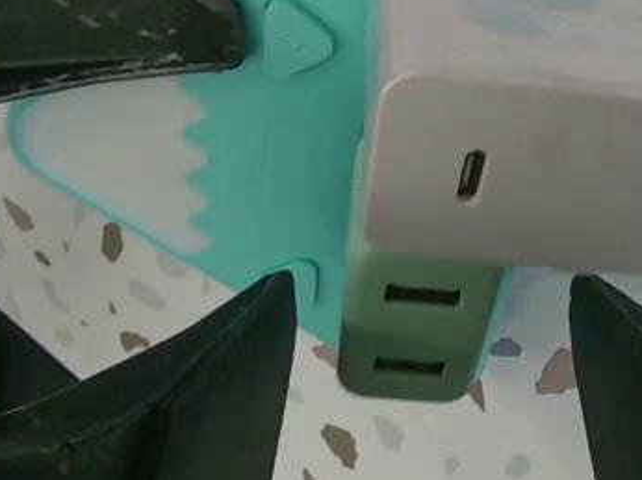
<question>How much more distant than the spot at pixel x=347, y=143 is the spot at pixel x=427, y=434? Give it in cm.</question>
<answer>10.8 centimetres.</answer>
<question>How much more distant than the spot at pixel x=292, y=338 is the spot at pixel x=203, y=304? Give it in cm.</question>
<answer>15.6 centimetres.</answer>
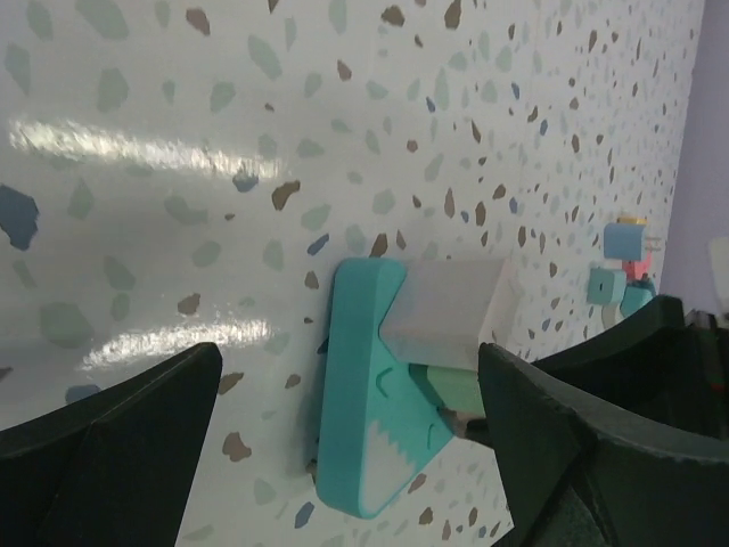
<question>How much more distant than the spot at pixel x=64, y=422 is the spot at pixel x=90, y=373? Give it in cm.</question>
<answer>9.0 centimetres.</answer>
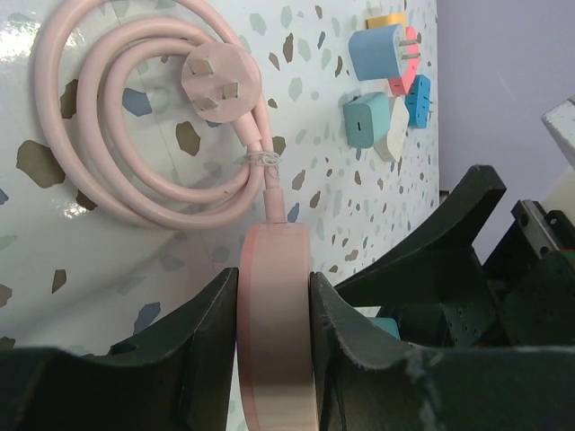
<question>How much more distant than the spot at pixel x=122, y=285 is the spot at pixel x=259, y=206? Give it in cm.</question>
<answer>7.5 centimetres.</answer>
